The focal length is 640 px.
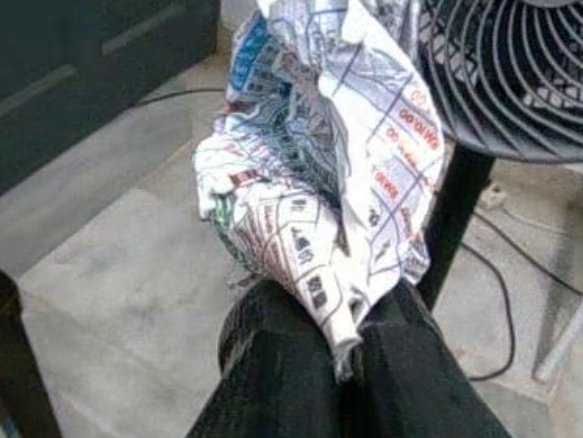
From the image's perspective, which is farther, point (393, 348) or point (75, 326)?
point (75, 326)

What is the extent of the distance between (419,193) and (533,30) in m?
0.34

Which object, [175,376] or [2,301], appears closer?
[2,301]

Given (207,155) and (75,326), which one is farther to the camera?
(75,326)

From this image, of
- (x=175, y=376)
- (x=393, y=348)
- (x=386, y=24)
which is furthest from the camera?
(x=175, y=376)

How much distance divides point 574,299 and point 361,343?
109.0 centimetres

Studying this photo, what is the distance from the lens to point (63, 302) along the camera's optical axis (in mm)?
935

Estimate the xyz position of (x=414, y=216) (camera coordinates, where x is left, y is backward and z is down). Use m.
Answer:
(-0.016, -0.084, 0.000)

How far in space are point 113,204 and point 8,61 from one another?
27.3 cm

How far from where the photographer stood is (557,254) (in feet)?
3.67

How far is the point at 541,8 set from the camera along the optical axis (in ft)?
1.23

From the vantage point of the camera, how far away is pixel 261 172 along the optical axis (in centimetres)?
9.3

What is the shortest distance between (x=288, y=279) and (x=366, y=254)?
1.0cm

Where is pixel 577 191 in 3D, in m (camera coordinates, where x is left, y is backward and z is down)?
(-0.537, -1.204, -0.049)

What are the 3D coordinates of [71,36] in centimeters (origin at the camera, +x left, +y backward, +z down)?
(36.4, -105.0, -29.8)

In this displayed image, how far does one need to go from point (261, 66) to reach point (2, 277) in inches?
16.12

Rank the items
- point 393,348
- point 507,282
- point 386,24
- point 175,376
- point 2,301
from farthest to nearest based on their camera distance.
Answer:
point 507,282 > point 175,376 > point 2,301 > point 386,24 > point 393,348

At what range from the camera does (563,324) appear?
101.2 centimetres

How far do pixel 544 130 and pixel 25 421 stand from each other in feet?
1.58

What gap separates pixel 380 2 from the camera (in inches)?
3.53

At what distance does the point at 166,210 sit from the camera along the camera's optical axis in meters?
1.08

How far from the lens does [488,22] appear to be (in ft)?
1.29

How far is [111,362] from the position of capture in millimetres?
878
